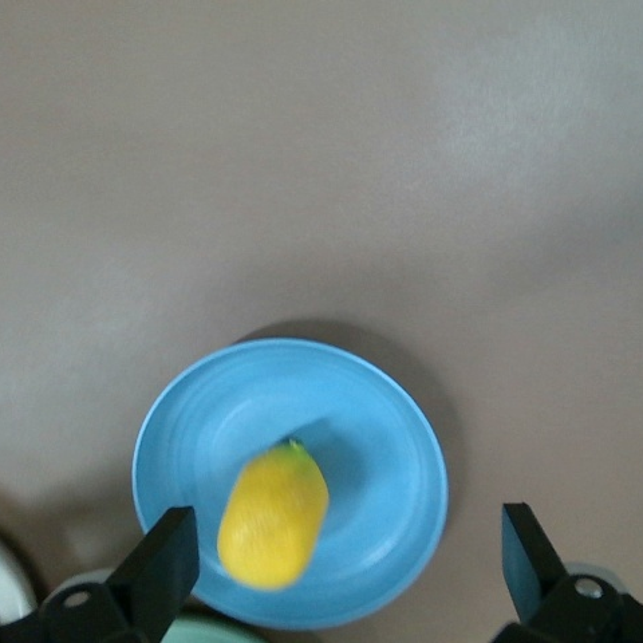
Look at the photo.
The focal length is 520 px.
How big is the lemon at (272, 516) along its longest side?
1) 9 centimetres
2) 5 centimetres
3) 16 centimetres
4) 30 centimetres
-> 1) 9 centimetres
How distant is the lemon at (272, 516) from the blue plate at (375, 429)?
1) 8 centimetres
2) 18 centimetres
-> 1) 8 centimetres
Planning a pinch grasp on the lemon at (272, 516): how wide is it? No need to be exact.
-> 6 centimetres.
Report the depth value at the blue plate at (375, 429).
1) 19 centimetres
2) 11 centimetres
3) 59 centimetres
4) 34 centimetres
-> 4) 34 centimetres
